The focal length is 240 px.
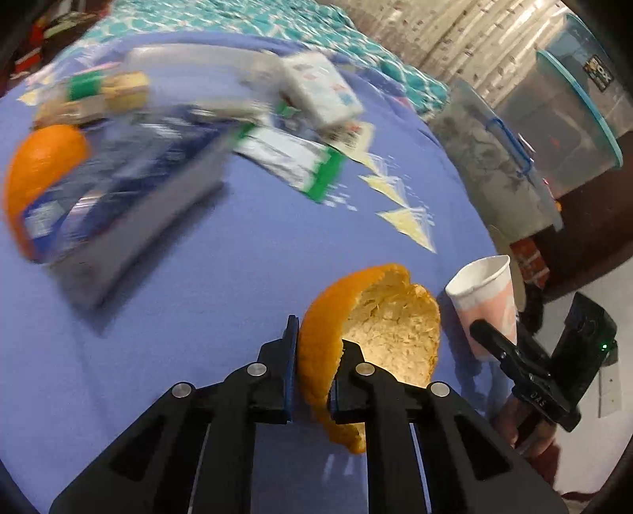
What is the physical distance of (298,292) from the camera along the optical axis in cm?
14.7

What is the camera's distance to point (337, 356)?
0.080m

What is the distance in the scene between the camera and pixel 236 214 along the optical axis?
150 mm

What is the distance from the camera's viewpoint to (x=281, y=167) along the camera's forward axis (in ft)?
0.582

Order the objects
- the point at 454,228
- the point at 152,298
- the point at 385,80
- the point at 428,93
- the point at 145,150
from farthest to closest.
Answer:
the point at 428,93 → the point at 385,80 → the point at 454,228 → the point at 152,298 → the point at 145,150

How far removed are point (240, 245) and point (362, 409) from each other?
11.2cm

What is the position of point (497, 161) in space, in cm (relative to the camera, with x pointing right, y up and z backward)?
(45.1, 25.3, -41.6)

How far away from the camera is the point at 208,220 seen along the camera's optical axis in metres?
0.139

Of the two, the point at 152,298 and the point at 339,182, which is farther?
the point at 339,182

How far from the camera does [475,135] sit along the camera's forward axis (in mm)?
437

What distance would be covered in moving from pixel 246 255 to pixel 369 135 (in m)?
0.223

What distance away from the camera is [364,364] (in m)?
0.081

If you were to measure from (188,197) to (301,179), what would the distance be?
3.65 inches

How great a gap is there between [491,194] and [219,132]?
2.038 feet

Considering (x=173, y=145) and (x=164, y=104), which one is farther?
(x=164, y=104)

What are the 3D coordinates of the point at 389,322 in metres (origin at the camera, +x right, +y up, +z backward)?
(0.043, -0.030, -0.124)

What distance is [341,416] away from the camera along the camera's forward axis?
0.066m

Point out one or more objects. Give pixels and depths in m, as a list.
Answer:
- orange peel (372, 328): 0.121 m
- purple cloth (237, 257): 0.138 m
